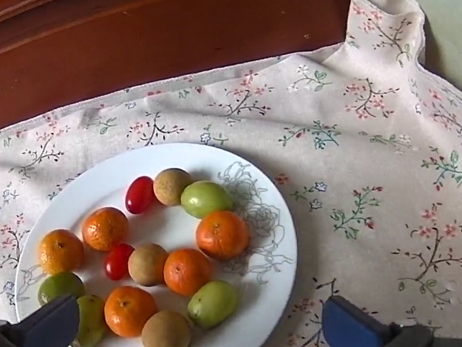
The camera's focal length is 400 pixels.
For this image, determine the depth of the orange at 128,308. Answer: Looks like 23.5cm.
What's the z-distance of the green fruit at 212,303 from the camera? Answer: I'd estimate 23.0cm.
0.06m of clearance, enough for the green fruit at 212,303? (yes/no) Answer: Yes
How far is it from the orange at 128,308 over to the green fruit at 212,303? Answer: I'd say 5.1cm.
